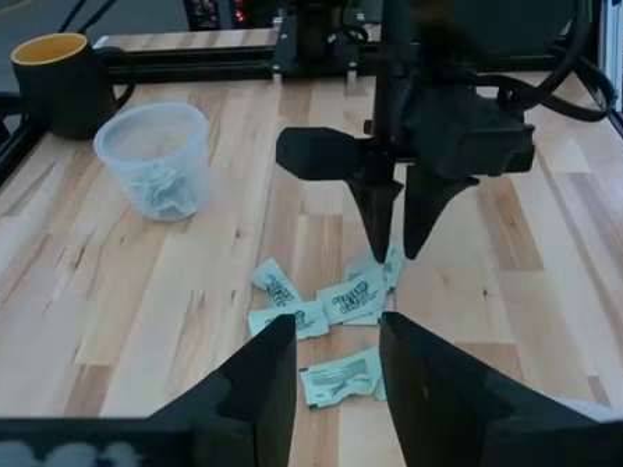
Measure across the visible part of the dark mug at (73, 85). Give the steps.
True span: about 12.3 cm
Edges: (73, 34), (73, 138)
Span in pixels = 138 - 34 = 104 px
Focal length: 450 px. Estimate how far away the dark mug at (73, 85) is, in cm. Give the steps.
Depth = focal length * true span / span in pixels = 450 * 12.3 / 104 = 53.2 cm
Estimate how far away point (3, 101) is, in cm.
59.0
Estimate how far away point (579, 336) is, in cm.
34.7
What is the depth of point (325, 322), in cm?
36.5
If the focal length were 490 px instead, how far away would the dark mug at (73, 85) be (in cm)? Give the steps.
Depth = focal length * true span / span in pixels = 490 * 12.3 / 104 = 58.0 cm
